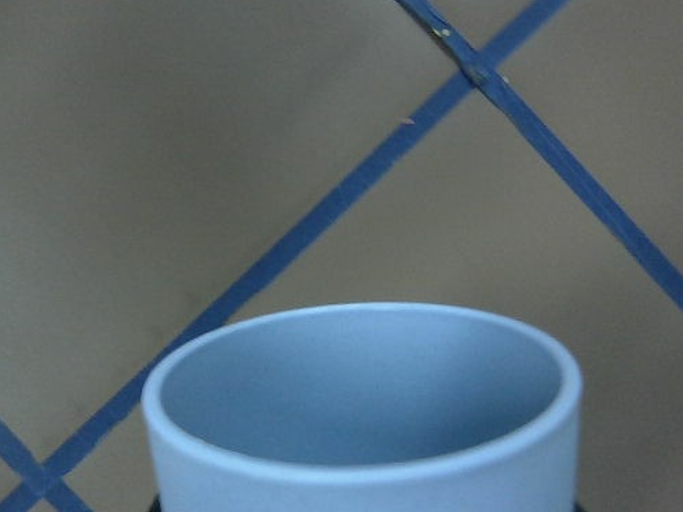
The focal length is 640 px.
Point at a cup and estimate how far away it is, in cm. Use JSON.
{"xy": [371, 450], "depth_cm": 15.2}
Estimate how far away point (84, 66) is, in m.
0.253
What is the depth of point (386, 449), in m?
0.152
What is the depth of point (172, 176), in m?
0.255
